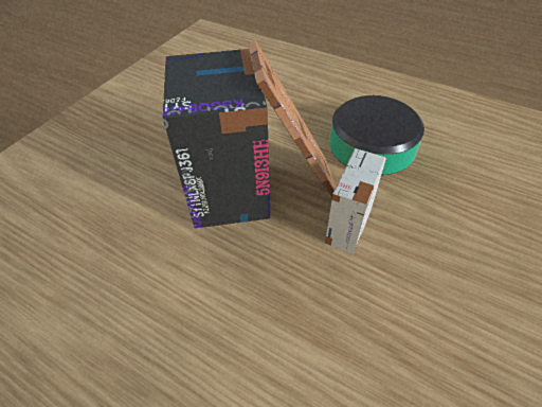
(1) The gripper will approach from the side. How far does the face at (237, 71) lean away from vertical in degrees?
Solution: 90
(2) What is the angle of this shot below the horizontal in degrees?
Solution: 50
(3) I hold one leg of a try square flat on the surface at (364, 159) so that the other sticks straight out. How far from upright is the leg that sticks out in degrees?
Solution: 0
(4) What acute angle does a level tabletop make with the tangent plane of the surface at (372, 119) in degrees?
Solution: 0
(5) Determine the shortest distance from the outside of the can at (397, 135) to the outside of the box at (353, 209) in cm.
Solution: 3.6
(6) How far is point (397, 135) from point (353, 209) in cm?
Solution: 11.5
